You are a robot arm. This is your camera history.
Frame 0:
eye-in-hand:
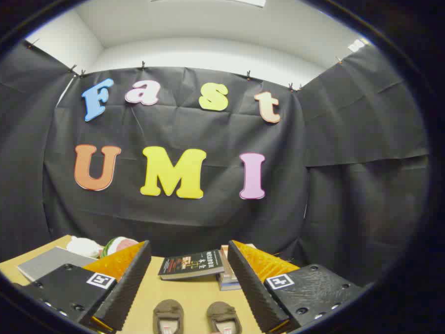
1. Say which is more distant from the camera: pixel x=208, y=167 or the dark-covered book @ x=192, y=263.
pixel x=208, y=167
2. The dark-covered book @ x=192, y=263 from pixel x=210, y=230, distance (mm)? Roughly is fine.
roughly 314 millimetres
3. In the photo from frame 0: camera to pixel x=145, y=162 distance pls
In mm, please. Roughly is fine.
roughly 827 millimetres
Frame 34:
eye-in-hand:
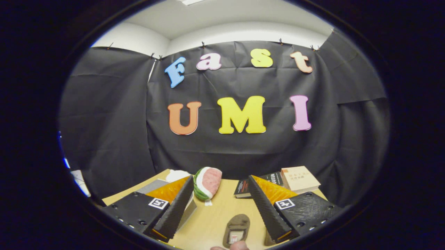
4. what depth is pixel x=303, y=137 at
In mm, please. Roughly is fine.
roughly 719 millimetres
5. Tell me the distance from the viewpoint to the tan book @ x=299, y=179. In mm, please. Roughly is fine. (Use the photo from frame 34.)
roughly 418 millimetres
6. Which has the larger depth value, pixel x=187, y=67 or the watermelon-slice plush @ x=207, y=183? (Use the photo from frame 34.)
pixel x=187, y=67
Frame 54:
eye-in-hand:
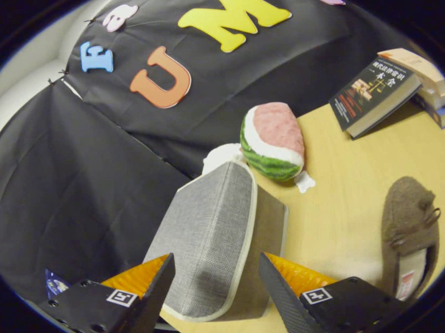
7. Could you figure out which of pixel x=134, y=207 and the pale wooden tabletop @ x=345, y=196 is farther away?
pixel x=134, y=207
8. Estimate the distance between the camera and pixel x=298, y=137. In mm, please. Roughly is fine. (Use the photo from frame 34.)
roughly 727 millimetres
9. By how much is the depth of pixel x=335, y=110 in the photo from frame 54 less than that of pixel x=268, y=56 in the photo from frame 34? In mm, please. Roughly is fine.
390 millimetres
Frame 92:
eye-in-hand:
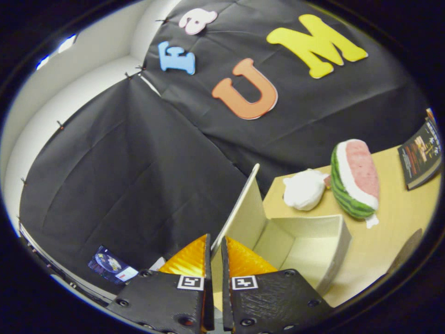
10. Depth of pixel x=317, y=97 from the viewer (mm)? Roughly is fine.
roughly 476 millimetres
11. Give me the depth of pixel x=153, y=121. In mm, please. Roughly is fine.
roughly 904 millimetres
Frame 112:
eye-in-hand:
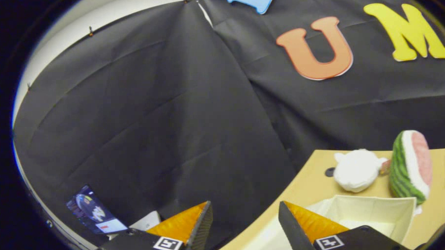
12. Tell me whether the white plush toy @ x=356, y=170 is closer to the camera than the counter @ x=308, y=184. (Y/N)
Y
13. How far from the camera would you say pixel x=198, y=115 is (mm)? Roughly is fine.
roughly 807 millimetres
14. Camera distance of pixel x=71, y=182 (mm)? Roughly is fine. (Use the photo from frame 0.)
roughly 660 millimetres
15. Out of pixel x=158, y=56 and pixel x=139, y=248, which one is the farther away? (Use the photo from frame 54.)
pixel x=139, y=248
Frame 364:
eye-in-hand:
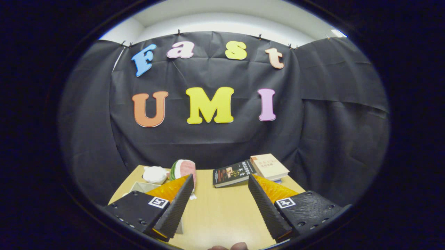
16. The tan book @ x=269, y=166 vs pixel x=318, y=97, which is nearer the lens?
the tan book @ x=269, y=166
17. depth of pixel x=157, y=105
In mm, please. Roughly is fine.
roughly 759 millimetres
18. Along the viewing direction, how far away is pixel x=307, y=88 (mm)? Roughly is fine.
roughly 818 millimetres
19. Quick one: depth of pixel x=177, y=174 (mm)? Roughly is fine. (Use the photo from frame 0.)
roughly 855 millimetres
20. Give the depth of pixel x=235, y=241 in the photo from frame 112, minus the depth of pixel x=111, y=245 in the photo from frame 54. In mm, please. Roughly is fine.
-345 millimetres
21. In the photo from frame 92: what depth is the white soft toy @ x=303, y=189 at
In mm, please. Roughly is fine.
roughly 448 millimetres
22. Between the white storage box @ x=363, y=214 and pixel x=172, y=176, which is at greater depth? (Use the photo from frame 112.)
pixel x=172, y=176
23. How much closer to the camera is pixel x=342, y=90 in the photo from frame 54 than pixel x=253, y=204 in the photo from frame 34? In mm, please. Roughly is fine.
60 millimetres
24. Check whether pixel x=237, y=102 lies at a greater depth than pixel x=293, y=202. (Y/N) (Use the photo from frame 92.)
Y
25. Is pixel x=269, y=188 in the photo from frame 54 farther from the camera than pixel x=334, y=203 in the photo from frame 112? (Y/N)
Y
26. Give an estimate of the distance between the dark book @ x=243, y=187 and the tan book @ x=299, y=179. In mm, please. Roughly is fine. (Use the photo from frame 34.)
roughly 317 millimetres
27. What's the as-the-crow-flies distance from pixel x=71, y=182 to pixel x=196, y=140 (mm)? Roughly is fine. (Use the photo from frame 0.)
roughly 880 millimetres
